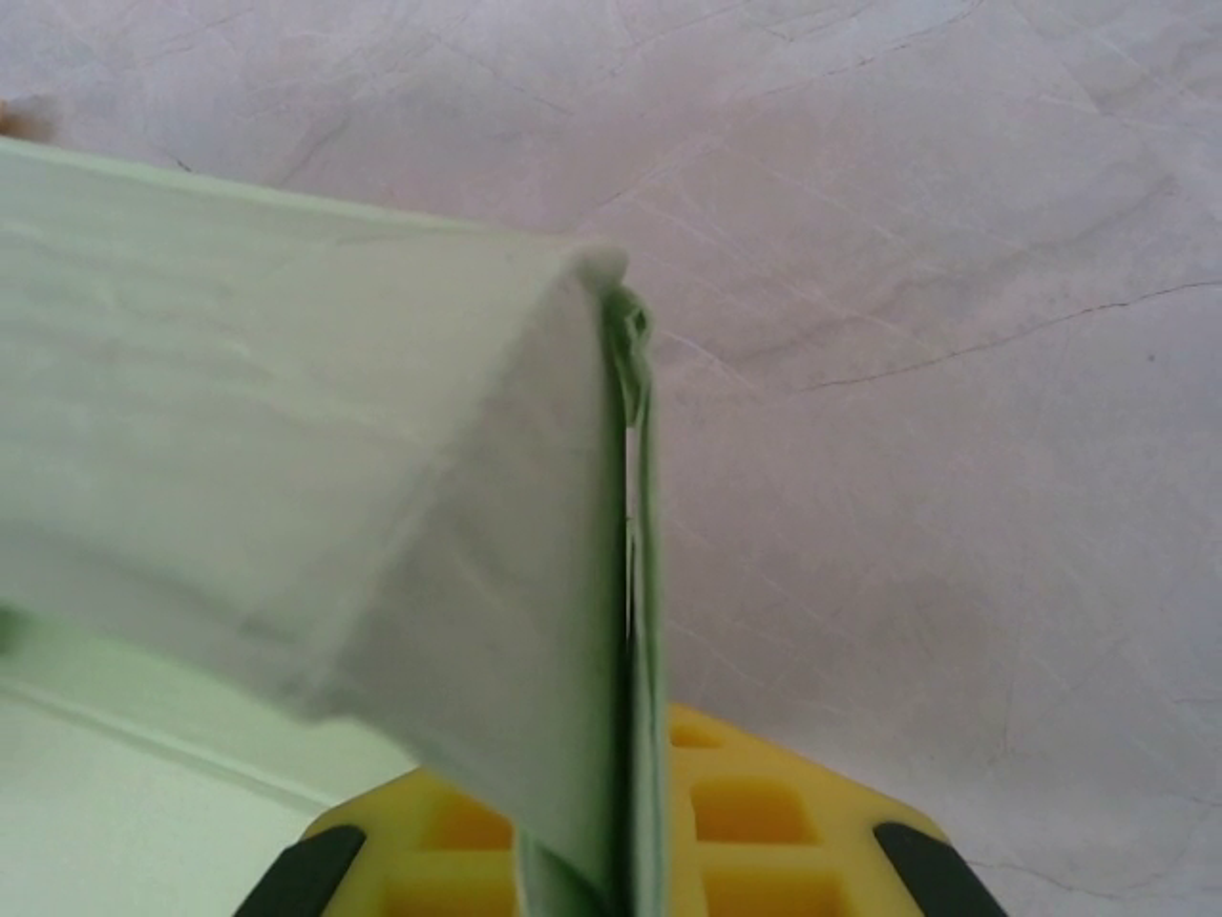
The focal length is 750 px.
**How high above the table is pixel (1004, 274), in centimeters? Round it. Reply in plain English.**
Measured up from the table, pixel (1004, 274) is at 0 centimetres.

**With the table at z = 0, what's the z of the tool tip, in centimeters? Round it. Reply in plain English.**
The fingertips are 6 centimetres off the table.

